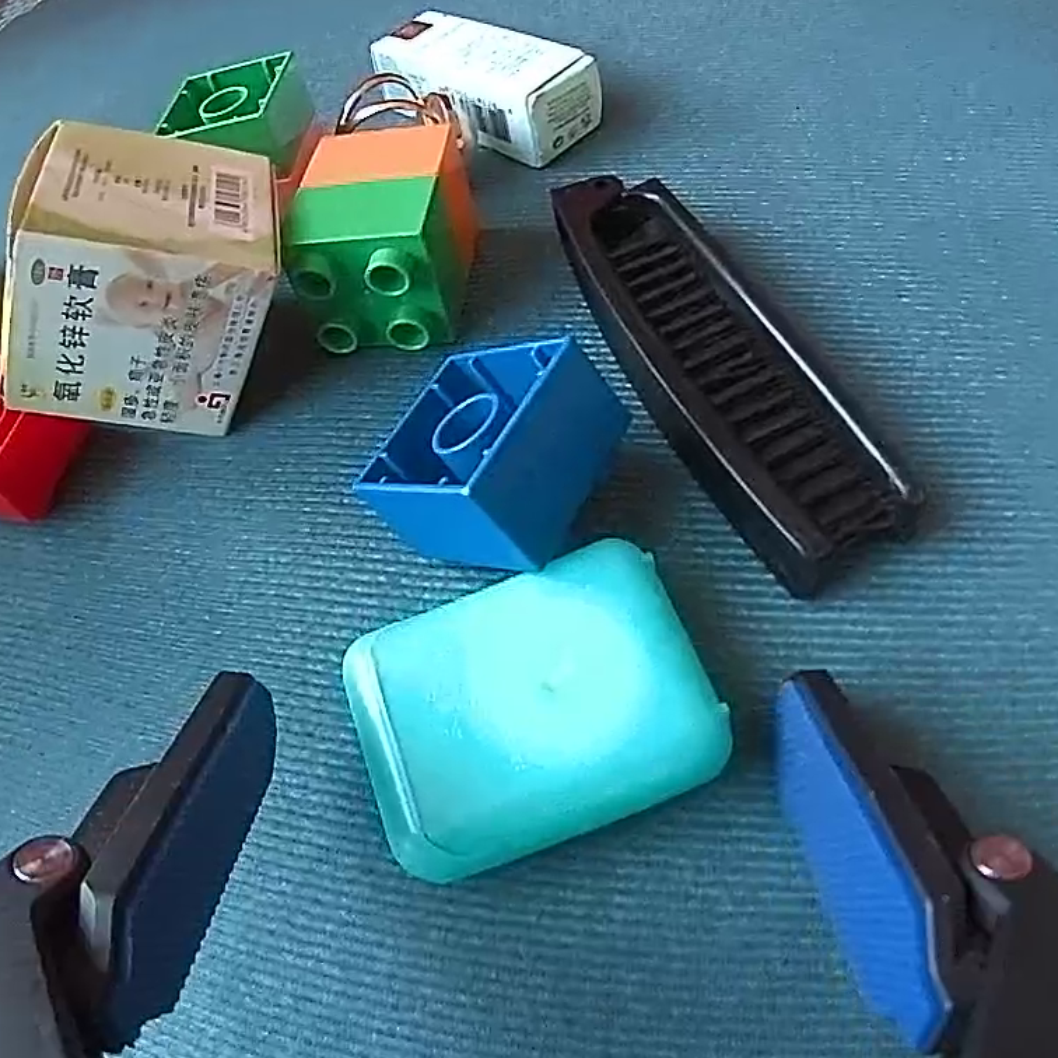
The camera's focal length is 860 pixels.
Please check if the turquoise case's width goes beyond 3 cm. Yes or no?

yes

